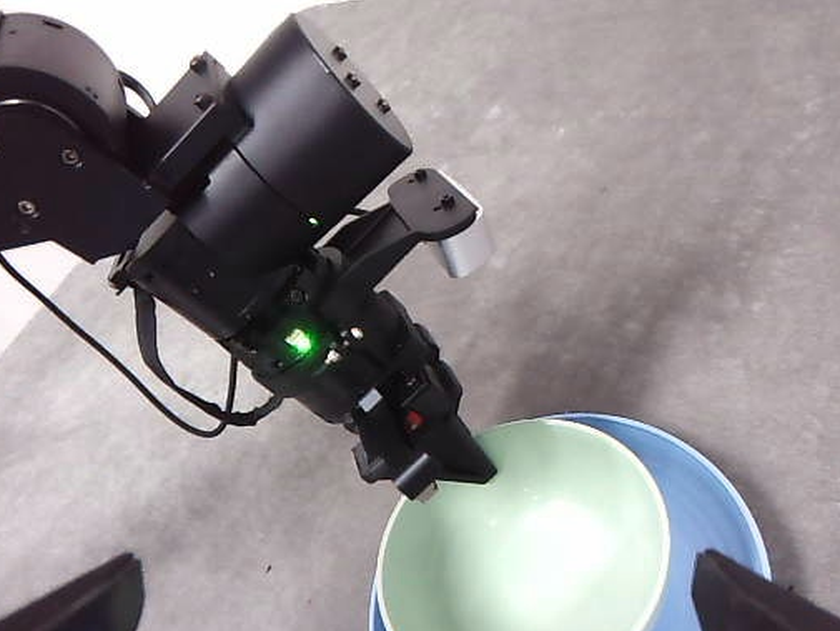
distance from camera to the green bowl near <521, 581> = 376 millimetres
horizontal and vertical end effector correction for the green bowl near <521, 581> = 52 millimetres right, 151 millimetres down
